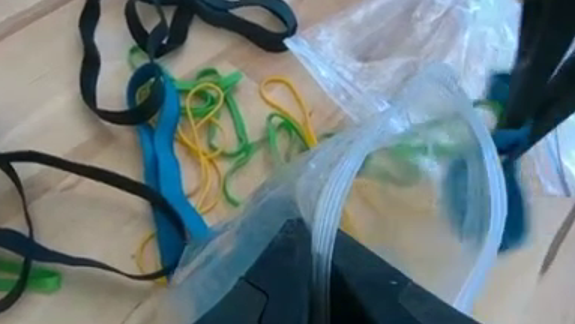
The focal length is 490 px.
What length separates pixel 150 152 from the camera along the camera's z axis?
304 millimetres

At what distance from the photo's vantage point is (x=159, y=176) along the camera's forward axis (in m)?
0.295

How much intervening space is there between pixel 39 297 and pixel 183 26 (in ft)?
0.741

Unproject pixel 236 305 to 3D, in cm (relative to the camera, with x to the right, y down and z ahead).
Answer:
(-0.7, 1.9, 6.5)

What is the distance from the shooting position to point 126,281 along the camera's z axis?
0.268m

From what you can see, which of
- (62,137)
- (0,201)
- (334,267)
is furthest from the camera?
(62,137)

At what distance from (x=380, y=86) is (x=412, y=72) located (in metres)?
0.037

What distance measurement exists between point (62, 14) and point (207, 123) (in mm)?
148

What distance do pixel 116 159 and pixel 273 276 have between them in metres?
0.257

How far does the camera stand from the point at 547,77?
227 millimetres

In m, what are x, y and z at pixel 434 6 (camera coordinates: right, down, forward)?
(0.139, -0.149, 0.474)

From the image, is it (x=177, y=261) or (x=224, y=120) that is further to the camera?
(x=224, y=120)

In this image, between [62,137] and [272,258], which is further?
[62,137]

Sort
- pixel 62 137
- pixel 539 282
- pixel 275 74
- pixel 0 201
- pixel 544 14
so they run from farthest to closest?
1. pixel 275 74
2. pixel 539 282
3. pixel 62 137
4. pixel 0 201
5. pixel 544 14

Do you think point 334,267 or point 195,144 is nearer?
point 334,267

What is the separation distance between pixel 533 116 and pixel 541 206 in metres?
0.168

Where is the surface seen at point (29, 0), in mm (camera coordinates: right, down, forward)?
(-200, -125, 359)

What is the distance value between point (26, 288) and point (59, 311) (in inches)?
0.87

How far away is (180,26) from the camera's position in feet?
1.235

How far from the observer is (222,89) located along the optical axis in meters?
0.352

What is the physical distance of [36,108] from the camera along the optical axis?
12.26 inches

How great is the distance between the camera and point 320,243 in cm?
8.9

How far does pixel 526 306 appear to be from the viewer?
0.325 meters
